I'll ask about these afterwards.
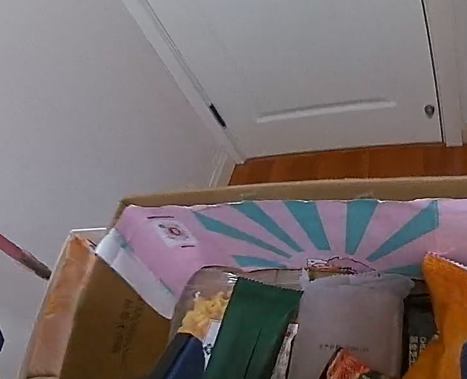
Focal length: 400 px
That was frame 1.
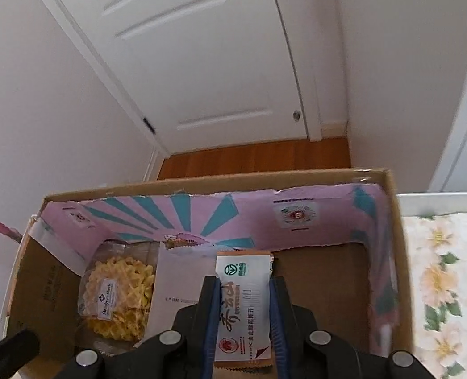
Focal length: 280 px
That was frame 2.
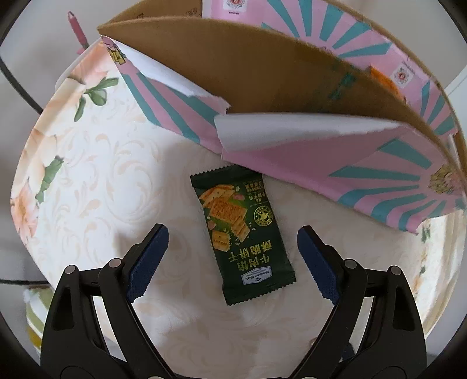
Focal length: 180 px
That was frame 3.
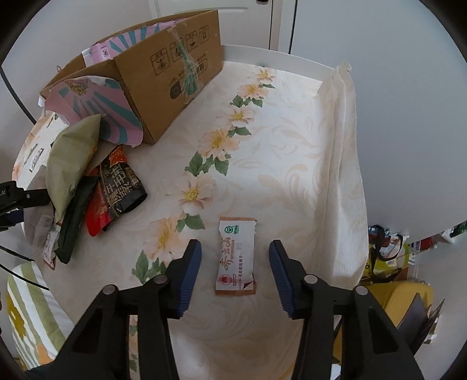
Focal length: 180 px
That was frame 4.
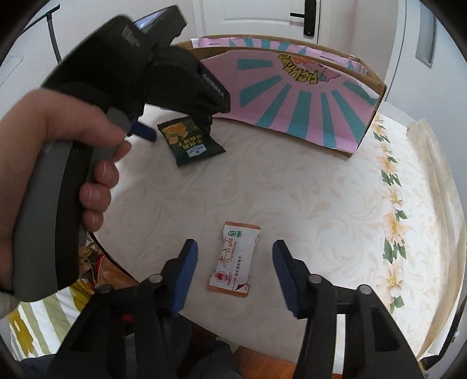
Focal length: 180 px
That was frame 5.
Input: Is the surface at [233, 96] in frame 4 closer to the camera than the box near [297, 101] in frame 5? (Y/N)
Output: N.
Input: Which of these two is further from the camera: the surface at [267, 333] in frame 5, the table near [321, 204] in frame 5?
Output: The table near [321, 204] in frame 5.
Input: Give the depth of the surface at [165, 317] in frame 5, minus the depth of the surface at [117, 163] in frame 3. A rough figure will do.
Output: -3 inches.
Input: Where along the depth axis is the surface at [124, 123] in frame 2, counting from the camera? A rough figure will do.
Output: Roughly 48 inches.
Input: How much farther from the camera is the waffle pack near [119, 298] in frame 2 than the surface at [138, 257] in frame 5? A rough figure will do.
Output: 4 inches.
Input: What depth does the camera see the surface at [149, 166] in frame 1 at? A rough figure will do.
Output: Roughly 47 inches.
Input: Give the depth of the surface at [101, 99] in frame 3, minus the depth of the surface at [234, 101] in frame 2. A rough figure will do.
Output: -39 inches.
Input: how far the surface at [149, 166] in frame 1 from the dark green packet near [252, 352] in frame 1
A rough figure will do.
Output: Roughly 40 inches.
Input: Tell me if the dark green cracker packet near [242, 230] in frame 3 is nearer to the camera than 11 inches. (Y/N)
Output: Y.
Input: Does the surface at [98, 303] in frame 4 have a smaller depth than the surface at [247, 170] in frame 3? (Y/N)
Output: Y.
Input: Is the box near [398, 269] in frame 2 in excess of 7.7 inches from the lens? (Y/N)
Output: N.
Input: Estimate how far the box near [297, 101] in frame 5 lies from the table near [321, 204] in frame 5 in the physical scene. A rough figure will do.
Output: Roughly 4 inches.
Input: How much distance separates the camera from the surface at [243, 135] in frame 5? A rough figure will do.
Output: Roughly 8 inches.
